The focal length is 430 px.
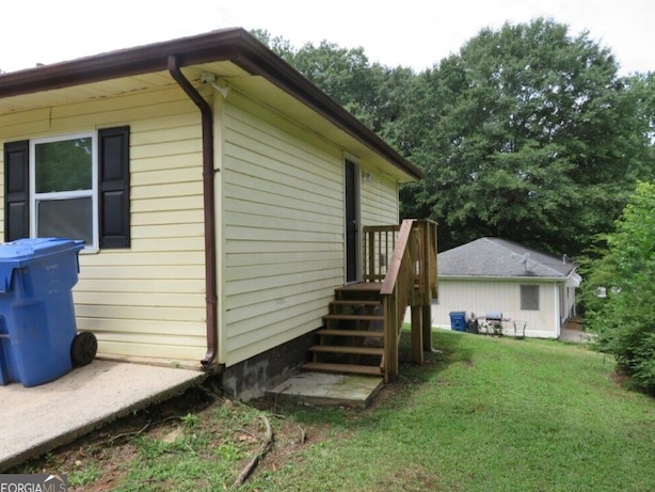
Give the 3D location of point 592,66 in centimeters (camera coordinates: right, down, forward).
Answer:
(1321, -893, 2109)

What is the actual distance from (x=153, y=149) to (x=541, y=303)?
16116 millimetres

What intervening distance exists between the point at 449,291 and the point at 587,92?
1281 centimetres

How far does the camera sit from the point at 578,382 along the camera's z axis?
558 cm

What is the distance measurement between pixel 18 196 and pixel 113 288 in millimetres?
1537

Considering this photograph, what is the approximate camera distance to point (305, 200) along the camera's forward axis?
5.45 metres

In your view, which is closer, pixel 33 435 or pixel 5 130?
pixel 33 435

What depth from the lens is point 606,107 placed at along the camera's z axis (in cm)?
2043

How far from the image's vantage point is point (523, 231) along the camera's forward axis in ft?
77.6

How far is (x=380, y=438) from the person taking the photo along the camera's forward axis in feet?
11.0

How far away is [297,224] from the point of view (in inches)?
205

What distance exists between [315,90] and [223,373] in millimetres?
2889

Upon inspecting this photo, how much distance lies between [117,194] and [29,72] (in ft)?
4.06

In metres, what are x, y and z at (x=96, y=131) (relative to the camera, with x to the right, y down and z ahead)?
(-2.23, -1.10, 4.15)

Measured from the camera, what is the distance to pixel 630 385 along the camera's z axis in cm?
549

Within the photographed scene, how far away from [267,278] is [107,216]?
64.7 inches

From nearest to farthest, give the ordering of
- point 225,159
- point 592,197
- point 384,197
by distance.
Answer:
1. point 225,159
2. point 384,197
3. point 592,197

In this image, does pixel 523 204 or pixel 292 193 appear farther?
pixel 523 204

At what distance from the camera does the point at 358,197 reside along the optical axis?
7336mm

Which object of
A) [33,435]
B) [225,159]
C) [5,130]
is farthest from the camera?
[5,130]

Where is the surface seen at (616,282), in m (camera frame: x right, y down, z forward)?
(5.39, 0.68, 7.93)

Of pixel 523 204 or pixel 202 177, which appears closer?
pixel 202 177

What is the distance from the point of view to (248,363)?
4.13 metres
